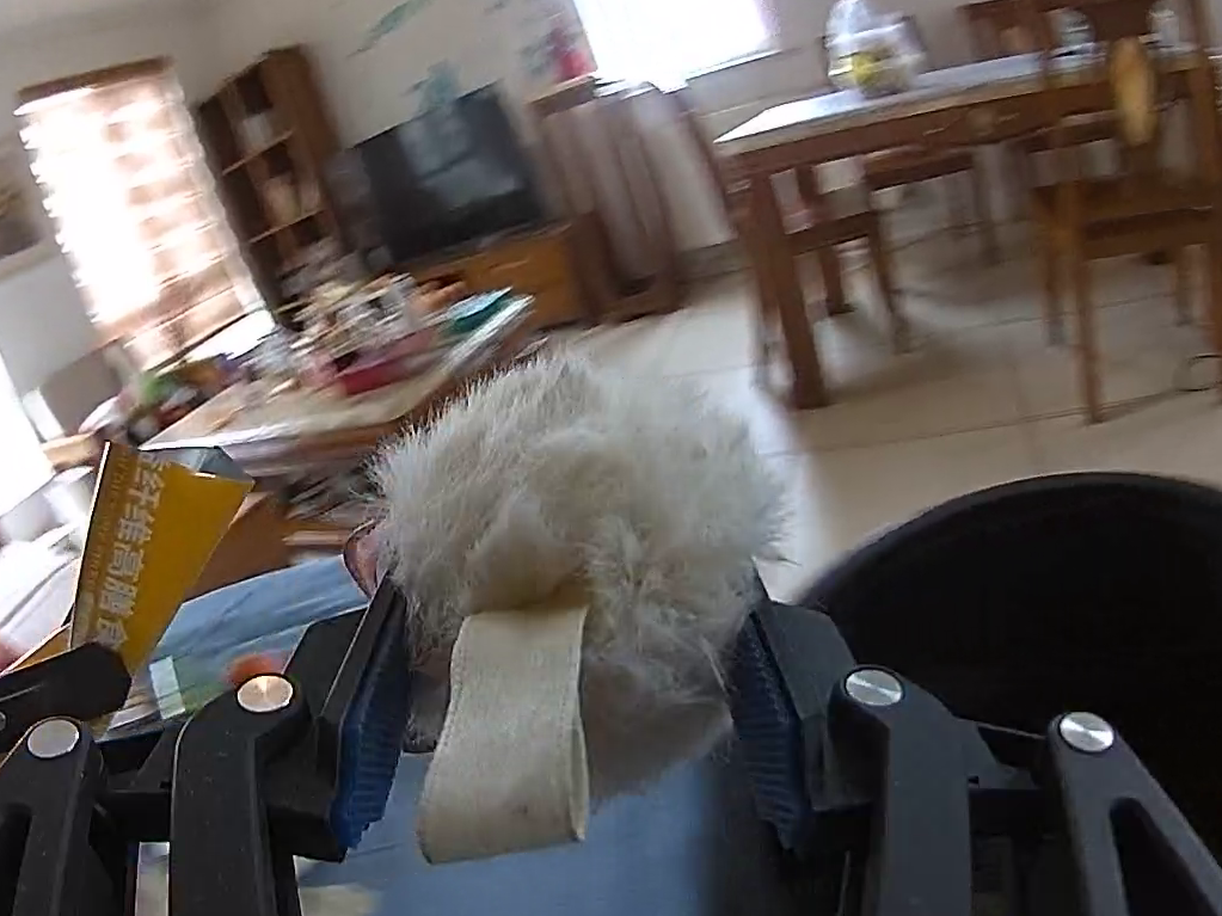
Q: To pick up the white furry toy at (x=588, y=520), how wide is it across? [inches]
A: 1.9 in
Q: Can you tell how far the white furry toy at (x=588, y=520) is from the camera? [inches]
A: 3.6 in
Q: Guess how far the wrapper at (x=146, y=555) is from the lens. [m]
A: 0.189 m
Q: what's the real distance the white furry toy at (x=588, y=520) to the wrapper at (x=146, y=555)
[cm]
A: 16.4 cm
